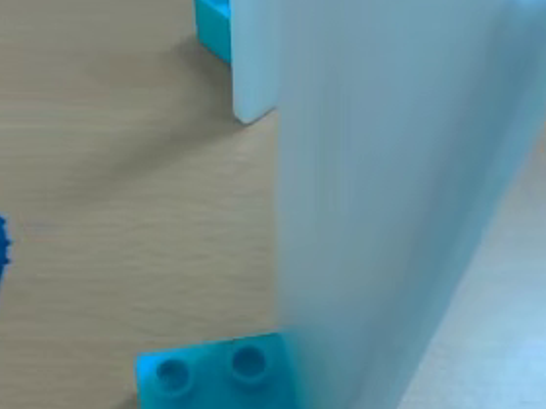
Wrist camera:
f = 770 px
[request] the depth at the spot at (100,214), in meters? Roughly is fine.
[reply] 0.22 m
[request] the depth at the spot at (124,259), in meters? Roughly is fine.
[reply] 0.21 m
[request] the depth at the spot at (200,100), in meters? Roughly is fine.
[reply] 0.24 m
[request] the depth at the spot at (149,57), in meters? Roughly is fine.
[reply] 0.25 m
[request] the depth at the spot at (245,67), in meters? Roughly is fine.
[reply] 0.21 m
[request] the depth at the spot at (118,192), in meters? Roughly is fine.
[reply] 0.22 m
